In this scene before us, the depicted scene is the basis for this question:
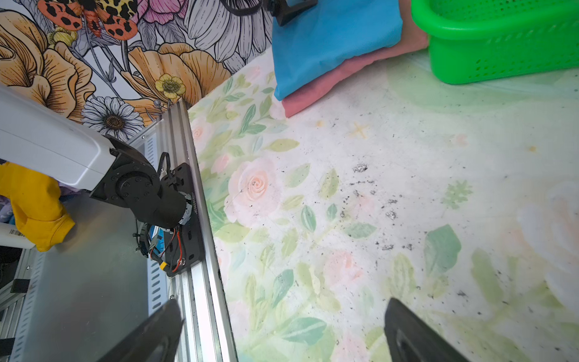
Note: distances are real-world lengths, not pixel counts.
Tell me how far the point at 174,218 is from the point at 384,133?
34.5 cm

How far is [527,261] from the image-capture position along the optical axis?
193mm

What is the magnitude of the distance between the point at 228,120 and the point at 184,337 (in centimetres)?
35.8

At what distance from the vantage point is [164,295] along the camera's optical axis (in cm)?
31.6

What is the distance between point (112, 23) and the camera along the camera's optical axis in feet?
1.306

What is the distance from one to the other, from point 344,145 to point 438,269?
17.9 centimetres

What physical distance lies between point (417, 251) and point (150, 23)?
586mm

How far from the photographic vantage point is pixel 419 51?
33.1 centimetres

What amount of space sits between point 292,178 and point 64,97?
1.751 ft

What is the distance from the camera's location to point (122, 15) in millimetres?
397

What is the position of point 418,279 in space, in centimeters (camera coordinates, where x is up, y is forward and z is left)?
(-9.5, 21.4, -13.2)

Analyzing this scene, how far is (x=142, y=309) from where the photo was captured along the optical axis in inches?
12.58

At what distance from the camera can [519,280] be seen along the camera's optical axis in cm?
19.0

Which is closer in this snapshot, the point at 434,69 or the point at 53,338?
the point at 434,69

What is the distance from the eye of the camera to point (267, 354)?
0.232 meters

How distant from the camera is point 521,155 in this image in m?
0.230

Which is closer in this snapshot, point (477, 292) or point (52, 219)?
point (477, 292)

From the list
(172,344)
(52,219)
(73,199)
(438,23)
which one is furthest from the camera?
(73,199)

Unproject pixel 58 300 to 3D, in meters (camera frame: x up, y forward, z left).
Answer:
(-0.232, 0.403, 0.485)

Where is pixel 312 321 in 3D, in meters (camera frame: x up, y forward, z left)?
(-0.150, 0.231, -0.026)

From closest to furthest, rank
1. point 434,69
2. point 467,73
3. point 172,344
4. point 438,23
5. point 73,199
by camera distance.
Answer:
point 172,344
point 438,23
point 467,73
point 434,69
point 73,199

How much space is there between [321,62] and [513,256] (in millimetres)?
292

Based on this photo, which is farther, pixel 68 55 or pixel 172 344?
pixel 68 55
